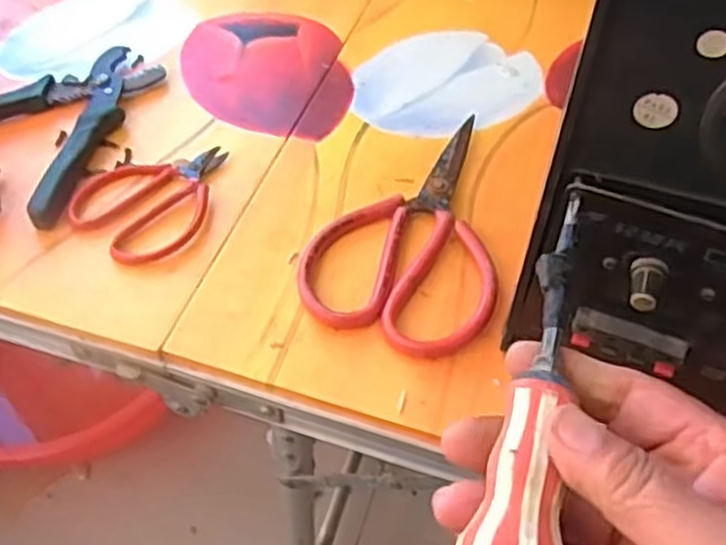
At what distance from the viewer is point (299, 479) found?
0.532 m

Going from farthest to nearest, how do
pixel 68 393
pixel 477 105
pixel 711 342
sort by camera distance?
pixel 68 393 → pixel 477 105 → pixel 711 342

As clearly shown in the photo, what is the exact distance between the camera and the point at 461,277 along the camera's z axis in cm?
44.5

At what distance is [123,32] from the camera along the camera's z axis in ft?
1.928

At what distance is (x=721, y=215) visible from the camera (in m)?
0.301

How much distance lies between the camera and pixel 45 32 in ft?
1.915

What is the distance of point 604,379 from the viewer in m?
0.267

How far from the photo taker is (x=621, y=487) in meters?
0.224

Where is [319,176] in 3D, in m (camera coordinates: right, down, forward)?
(-0.028, -0.063, 0.492)

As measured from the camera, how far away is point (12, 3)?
62.8 centimetres

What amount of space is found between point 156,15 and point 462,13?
24.8cm

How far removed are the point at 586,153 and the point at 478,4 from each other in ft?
1.177

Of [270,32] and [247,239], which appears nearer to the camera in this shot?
[247,239]

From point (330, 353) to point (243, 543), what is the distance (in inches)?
22.98

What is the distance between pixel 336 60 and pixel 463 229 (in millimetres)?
189

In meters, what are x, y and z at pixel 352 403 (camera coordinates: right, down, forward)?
(-0.005, 0.067, 0.396)

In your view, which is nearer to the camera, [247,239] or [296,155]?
[247,239]

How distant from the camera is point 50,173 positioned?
473mm

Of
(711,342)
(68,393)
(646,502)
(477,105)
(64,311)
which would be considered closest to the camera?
(646,502)

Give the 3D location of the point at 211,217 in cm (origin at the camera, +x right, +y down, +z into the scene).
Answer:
(-9.3, -3.4, 46.6)

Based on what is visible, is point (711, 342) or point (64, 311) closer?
point (711, 342)

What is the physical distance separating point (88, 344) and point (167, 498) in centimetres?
56.9

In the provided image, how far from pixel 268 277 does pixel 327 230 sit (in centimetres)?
4.4
